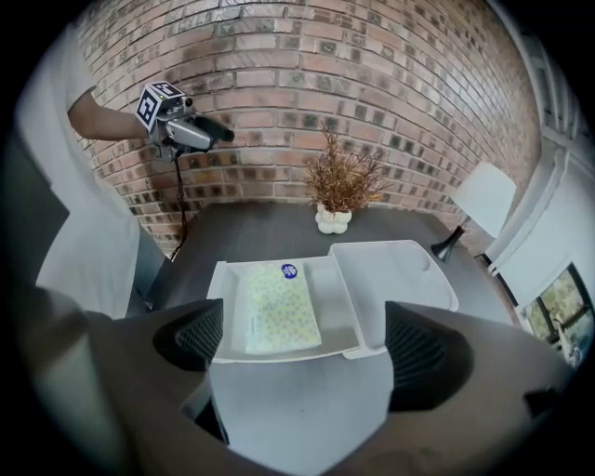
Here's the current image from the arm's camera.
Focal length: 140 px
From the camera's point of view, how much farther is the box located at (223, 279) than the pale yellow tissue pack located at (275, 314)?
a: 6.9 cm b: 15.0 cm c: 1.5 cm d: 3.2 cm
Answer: a
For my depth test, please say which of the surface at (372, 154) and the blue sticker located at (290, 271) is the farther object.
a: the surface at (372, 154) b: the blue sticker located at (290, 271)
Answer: a
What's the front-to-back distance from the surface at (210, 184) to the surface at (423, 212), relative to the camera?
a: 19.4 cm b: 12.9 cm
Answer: a
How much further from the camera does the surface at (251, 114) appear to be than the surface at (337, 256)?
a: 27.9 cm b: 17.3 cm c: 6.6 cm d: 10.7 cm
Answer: c
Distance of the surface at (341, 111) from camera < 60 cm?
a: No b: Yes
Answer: b
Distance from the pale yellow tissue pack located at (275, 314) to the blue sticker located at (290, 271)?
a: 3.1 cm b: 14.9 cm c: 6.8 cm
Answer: c
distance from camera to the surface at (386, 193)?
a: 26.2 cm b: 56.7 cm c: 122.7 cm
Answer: b
